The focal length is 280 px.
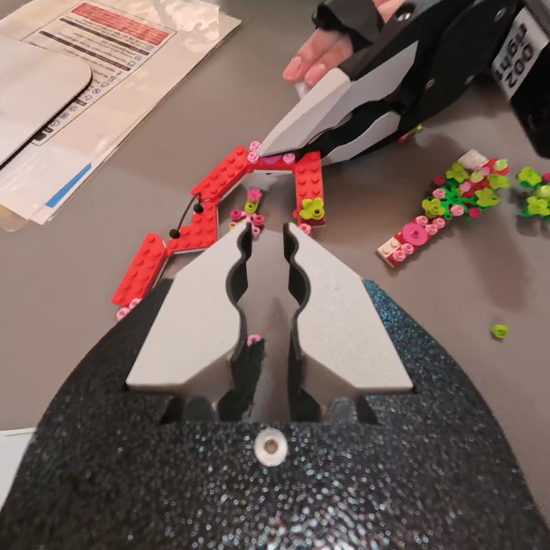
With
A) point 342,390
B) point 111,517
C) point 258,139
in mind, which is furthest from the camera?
point 258,139

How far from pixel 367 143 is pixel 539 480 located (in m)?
0.21

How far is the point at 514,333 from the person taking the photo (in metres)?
0.18

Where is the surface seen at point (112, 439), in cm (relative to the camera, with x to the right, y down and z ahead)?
(-3.2, 3.1, 5.6)

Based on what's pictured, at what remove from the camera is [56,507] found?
4.5cm

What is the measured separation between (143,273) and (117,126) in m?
0.14

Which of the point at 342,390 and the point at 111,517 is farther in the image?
the point at 342,390

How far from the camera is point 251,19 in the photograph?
28.1 centimetres

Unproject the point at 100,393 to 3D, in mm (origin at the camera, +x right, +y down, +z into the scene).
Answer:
(-39, 26, 63)

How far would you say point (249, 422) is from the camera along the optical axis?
15.3 cm

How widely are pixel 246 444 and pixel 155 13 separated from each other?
0.40 m

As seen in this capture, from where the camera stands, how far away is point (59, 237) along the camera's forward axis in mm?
183

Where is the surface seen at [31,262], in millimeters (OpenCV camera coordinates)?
(-158, -9, 176)

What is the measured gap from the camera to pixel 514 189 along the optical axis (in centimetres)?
21.5

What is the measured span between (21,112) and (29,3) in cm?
18.1

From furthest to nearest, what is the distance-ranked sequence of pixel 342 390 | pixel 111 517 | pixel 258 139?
pixel 258 139, pixel 342 390, pixel 111 517

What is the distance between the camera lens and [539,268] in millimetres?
192

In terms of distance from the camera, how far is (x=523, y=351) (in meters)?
0.17

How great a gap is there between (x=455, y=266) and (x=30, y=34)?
441 millimetres

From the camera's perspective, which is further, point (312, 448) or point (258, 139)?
point (258, 139)

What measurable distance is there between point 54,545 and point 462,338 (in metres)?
0.19

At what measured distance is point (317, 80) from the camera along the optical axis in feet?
0.52
